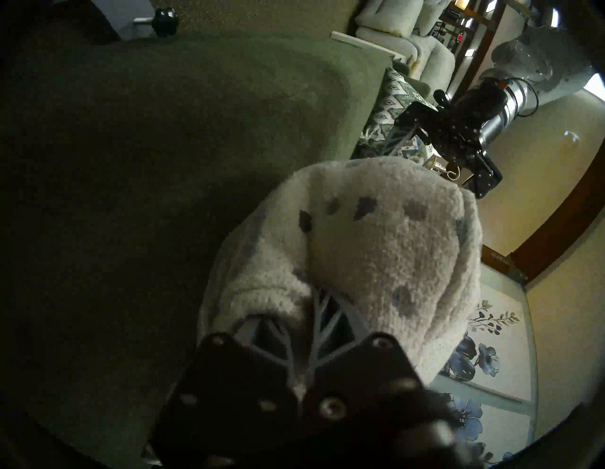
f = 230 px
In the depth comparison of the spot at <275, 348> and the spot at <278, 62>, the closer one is the spot at <275, 348>.
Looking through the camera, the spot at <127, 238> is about 11.7 cm away.
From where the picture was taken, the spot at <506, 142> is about 295.8 cm away.
